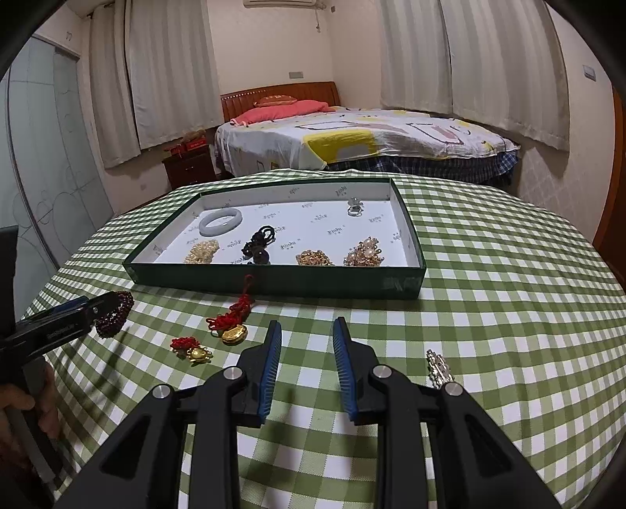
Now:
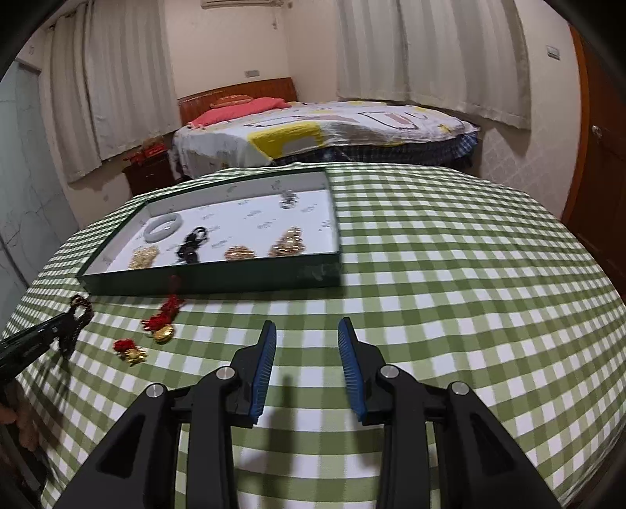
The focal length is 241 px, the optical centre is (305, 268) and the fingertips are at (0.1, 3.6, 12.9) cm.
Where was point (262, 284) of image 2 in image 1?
[341, 291]
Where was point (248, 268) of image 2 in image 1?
[327, 275]
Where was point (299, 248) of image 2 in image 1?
[379, 259]
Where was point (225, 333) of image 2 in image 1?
[307, 338]
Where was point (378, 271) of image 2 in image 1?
[448, 288]
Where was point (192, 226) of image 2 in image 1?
[257, 224]
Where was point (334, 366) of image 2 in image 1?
[416, 375]
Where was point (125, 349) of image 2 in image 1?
[186, 347]
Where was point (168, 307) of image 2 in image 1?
[239, 307]
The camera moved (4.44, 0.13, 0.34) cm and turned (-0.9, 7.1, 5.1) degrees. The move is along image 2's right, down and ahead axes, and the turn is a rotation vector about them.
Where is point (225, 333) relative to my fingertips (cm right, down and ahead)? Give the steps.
Match in image 1: (307, 338)
Lens distortion: too large to triangulate
Depth ≈ 17.2 cm
Right of the camera ≈ -6.1 cm
Down from the camera ≈ 4.9 cm
Offset = (right, down, depth) − fingertips = (-6.1, 4.9, 17.2) − (0.1, 3.6, 12.9) = (-6.2, 1.3, 4.3) cm
Between the fingers? no
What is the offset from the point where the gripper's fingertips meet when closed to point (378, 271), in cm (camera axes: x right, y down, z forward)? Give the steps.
Match in image 1: (448, 288)
Lens distortion: too large to triangulate
Depth ≈ 20.5 cm
Right of the camera ≈ 6.4 cm
Down from the camera ≈ 0.3 cm
Offset = (right, down, depth) − fingertips = (6.4, 0.3, 20.5) − (0.1, 3.6, 12.9) = (6.3, -3.3, 7.6) cm
Between the fingers? no
